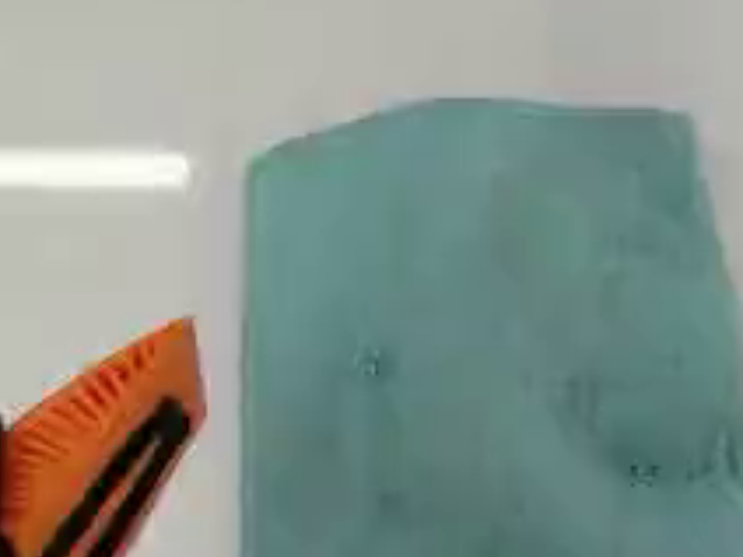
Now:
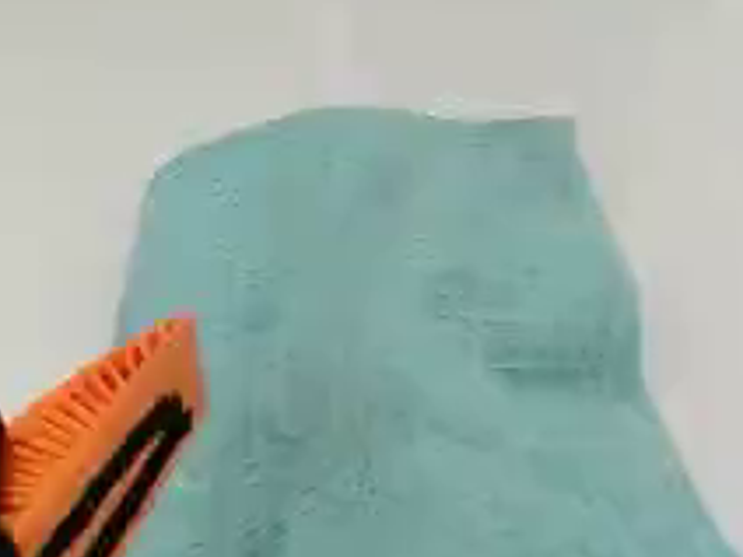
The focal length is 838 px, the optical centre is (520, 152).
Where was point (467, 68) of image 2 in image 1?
[573, 1]
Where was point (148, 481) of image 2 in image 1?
on the gripper
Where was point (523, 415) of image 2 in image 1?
[638, 528]
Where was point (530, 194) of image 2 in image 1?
[647, 228]
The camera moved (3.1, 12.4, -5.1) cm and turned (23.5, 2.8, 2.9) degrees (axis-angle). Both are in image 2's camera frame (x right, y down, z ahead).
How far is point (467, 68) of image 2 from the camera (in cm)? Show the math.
Match in image 1: (573, 1)
Lens distortion: small
With the camera's turn undone = (573, 1) rotated by (-23.5, -2.8, -2.9) degrees = (533, 348)
Disparity in y = 348 - 68 = 280 px
Pixels from centre = 348 - 152 = 196 px
Depth = (focal length × move down - pixels from centre × move ahead) / disparity = (838 × 12.4 - 196 × (-5.1)) / 280 = (10391.2 - (-999.6)) / 280 = 11390.8 / 280 = 40.7 cm
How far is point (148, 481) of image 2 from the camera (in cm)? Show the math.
Match in image 1: it moves with the camera, so can't triangulate
Estimated depth ≈ 16.0 cm
